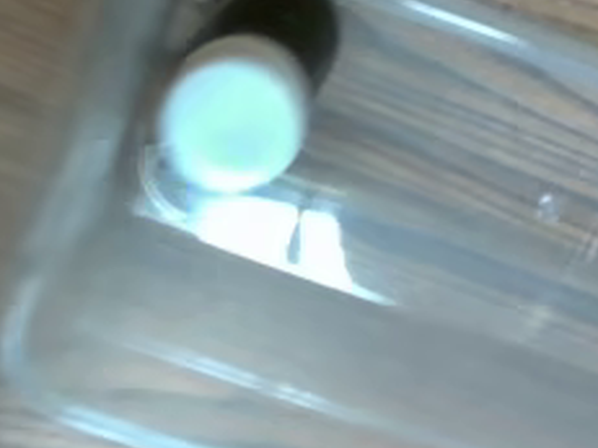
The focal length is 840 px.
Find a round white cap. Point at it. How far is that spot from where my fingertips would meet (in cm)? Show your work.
Where the fingertips would meet: pixel (262, 408), depth ≈ 9.5 cm
Round white cap: pixel (231, 123), depth ≈ 17.0 cm
Forward = object depth − fingertip depth = 17.0 − 9.5 = 7.5 cm
Right of the fingertips ≈ -0.7 cm
Down from the fingertips ≈ -3.1 cm
Total distance = √(forward² + right² + down²) = √(7.5² + (-0.7)² + (-3.1)²) = 8.1 cm
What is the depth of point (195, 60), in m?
0.17
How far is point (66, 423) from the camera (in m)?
0.34
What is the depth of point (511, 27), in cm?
28.1
